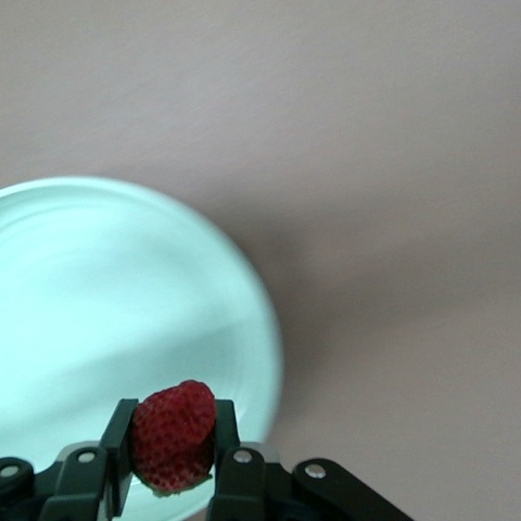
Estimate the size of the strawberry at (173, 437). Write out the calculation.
Actual span ≈ 3.3 cm
Opposite edges: (173, 388), (173, 493)
Span in the image = 493 - 388 = 105 px
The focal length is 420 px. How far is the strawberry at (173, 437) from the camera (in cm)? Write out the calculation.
Depth = focal length · actual span / span in the image = 420 · 3.3 / 105 = 13.2 cm
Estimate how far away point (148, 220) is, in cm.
20.9
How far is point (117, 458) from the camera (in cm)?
12.5
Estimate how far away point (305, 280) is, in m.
0.231
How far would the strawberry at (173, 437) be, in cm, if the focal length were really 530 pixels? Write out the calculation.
Depth = focal length · actual span / span in the image = 530 · 3.3 / 105 = 16.7 cm
